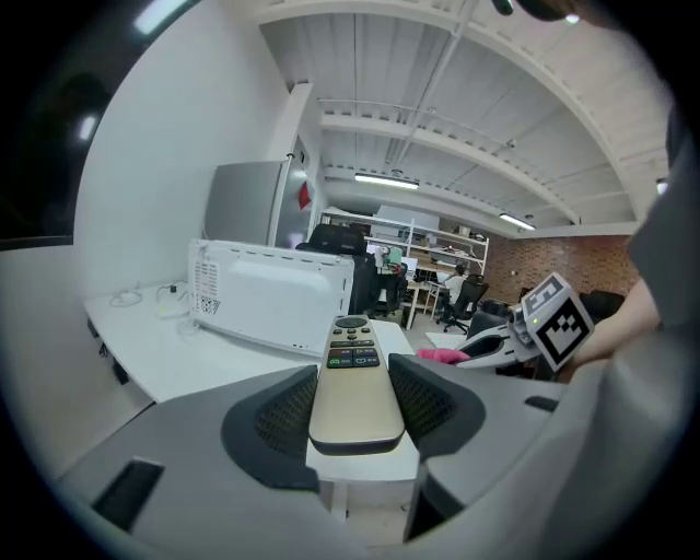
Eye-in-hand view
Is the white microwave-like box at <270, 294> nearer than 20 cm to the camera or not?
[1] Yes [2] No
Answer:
2
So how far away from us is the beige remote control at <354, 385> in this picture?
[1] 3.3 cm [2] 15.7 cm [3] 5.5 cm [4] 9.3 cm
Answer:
4
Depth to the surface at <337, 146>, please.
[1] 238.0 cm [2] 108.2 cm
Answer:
1
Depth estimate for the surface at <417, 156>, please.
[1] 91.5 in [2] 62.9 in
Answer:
1
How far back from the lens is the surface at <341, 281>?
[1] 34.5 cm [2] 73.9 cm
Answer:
1
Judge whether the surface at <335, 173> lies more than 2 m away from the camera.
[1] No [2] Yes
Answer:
2
